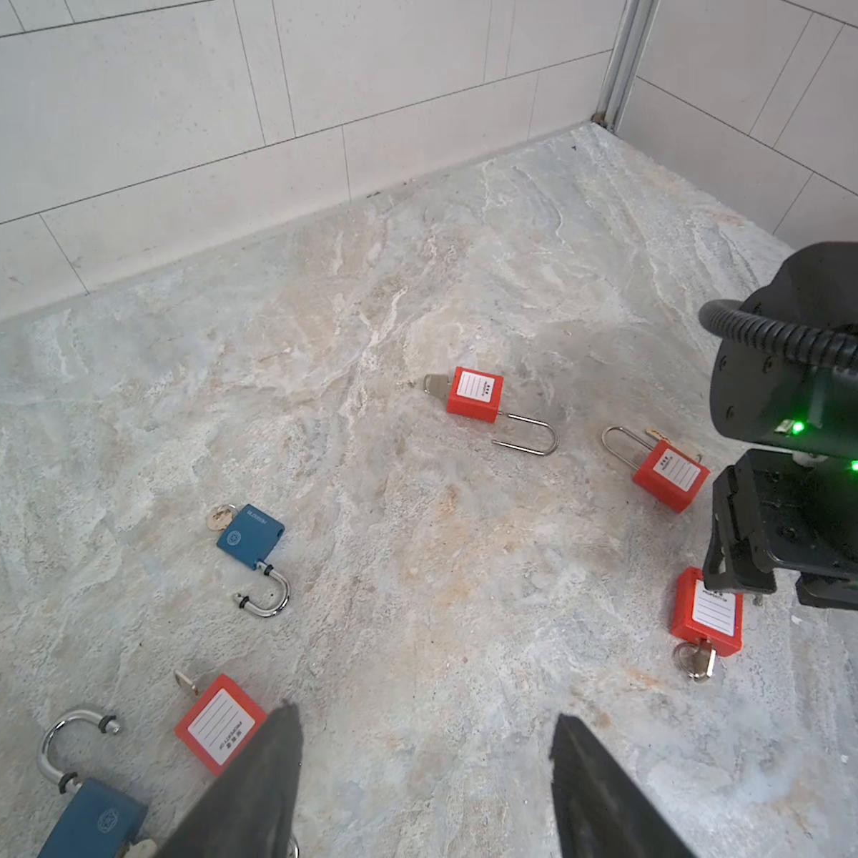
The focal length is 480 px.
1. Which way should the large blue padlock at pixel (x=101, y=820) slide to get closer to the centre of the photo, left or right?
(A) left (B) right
B
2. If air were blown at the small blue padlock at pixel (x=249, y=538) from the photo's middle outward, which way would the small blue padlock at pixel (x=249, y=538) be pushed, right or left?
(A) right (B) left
B
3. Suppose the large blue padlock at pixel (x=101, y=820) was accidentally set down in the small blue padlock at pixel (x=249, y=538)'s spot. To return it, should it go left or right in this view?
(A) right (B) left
B
